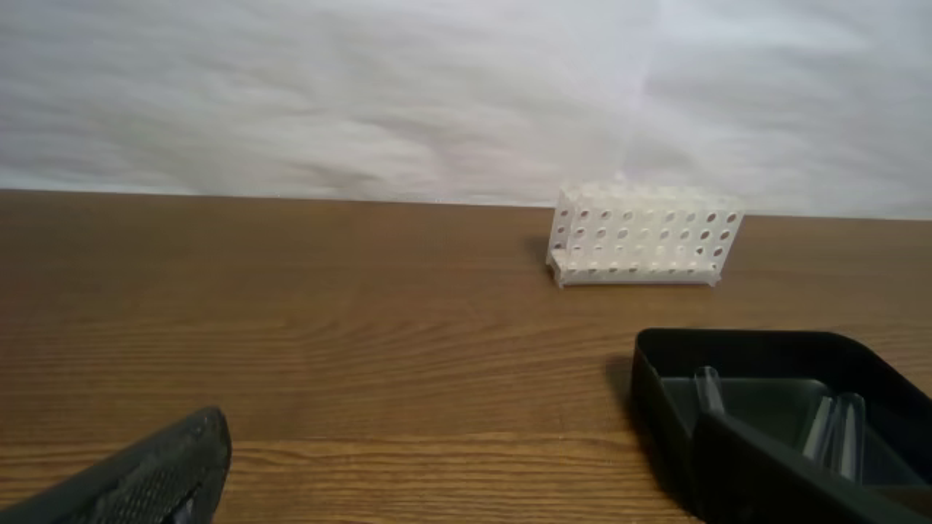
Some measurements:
Input: depth of the white perforated rack
Output: 18.2 inches
Input: Across, is the white perforated rack bigger than 9.7 inches?
Output: no
Input: Before I go further, how long is the white perforated rack?
Output: 7.3 inches
